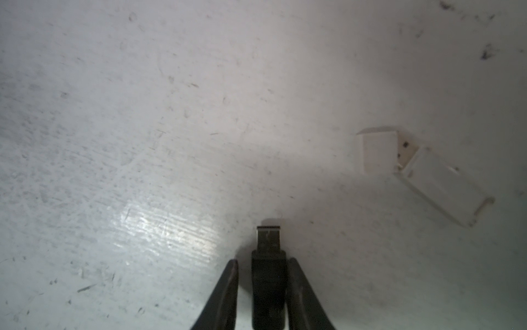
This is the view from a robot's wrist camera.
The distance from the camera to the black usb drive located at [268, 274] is 3.5 inches.
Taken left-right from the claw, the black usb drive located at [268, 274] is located 0.1 inches to the right.
